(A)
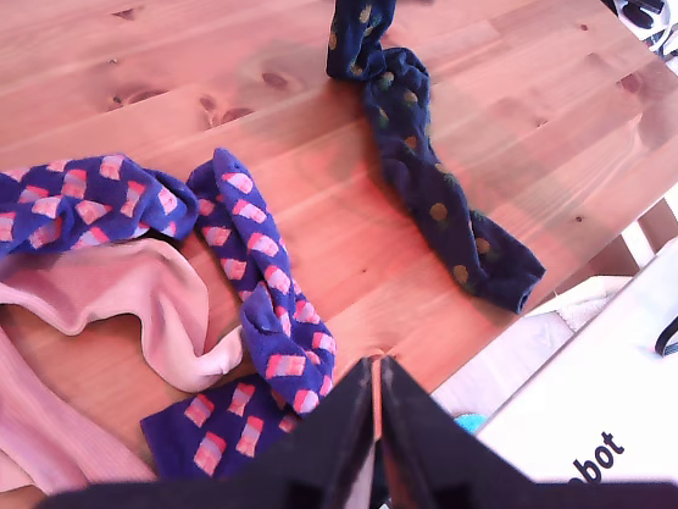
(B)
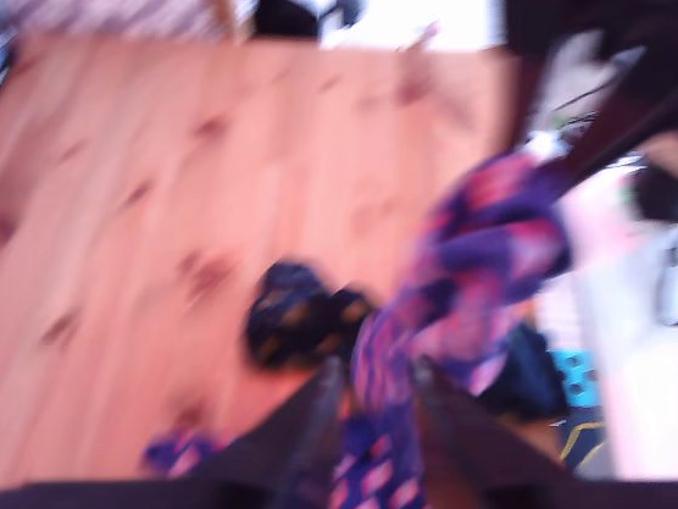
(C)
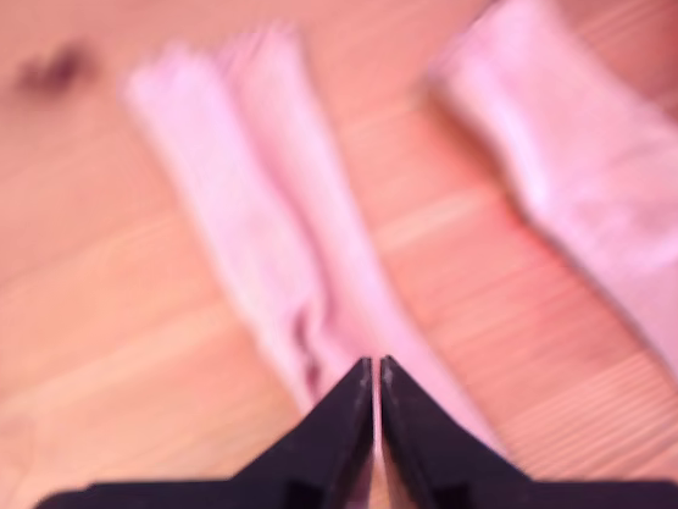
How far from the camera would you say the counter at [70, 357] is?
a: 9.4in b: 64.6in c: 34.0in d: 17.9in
a
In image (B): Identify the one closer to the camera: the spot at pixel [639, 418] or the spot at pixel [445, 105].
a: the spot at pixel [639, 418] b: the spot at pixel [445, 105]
a
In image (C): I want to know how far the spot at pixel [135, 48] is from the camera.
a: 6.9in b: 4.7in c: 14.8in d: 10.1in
d
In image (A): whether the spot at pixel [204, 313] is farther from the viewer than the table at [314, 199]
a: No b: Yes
a
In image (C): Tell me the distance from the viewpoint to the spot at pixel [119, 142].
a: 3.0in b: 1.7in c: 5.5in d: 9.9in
d
